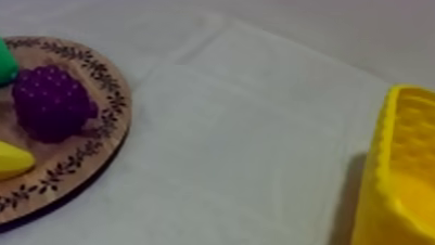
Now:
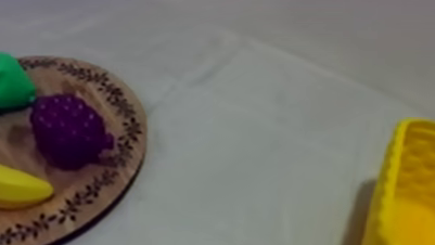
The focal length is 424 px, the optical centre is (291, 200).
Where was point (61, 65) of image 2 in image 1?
[44, 44]
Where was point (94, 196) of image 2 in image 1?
[77, 166]
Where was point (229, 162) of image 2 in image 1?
[216, 134]
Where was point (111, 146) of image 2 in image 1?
[95, 116]
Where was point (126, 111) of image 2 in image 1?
[110, 85]
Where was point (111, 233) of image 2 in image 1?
[94, 204]
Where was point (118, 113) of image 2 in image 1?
[102, 87]
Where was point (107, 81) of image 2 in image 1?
[91, 58]
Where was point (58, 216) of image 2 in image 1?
[38, 186]
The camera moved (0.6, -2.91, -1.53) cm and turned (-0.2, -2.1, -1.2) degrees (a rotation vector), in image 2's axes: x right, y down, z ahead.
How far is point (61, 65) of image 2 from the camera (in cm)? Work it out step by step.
Same point in image 1: (44, 44)
Lens distortion: too large to triangulate
Estimated depth ≈ 44.3 cm
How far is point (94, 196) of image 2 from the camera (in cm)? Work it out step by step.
Same point in image 1: (77, 166)
Lens distortion: too large to triangulate
Estimated depth ≈ 33.7 cm
